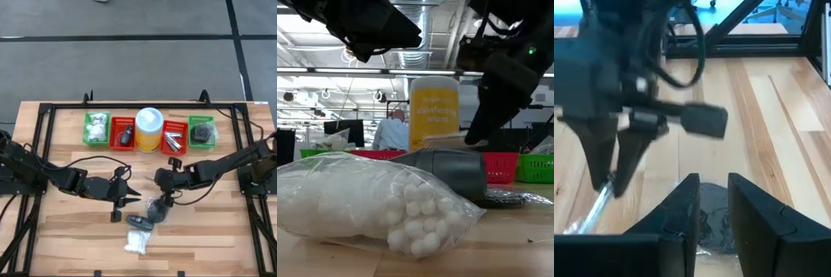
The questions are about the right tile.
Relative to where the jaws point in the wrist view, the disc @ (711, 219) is 11.6 cm down.
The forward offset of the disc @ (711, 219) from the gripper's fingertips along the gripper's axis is 12.7 cm.
